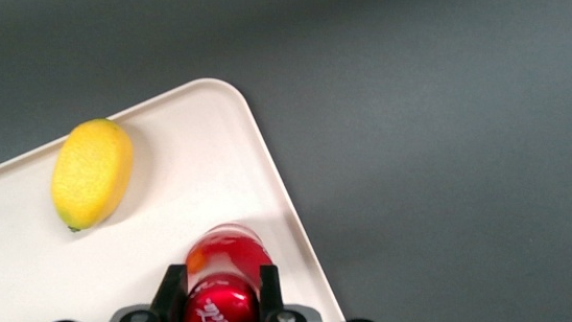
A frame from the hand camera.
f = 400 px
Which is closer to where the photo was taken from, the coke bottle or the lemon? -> the coke bottle
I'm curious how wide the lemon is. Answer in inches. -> 2.1 inches
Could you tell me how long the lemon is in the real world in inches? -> 3.2 inches
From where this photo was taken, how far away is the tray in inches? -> 13.3 inches
